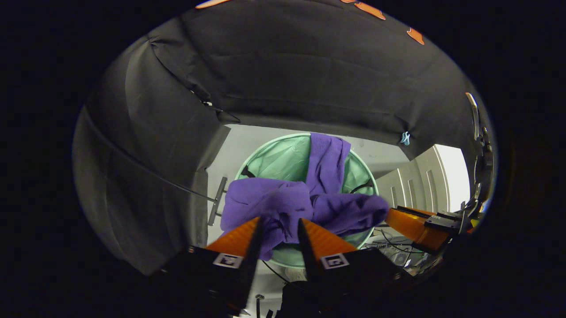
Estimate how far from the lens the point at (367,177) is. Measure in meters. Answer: 0.353 meters
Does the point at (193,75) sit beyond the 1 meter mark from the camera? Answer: no
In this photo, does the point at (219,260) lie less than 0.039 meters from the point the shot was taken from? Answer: no
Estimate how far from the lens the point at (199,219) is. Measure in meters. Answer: 0.628 meters
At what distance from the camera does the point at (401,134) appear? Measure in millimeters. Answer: 883 millimeters
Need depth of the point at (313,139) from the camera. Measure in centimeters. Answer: 38.8 centimeters
